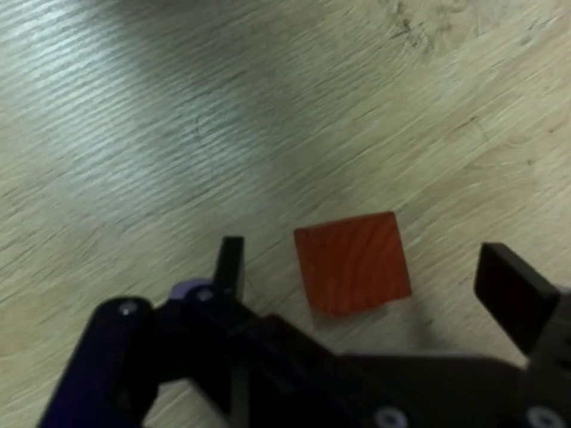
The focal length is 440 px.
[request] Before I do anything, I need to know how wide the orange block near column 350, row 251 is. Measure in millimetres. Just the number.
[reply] 47
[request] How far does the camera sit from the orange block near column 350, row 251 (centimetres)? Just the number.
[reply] 19.7
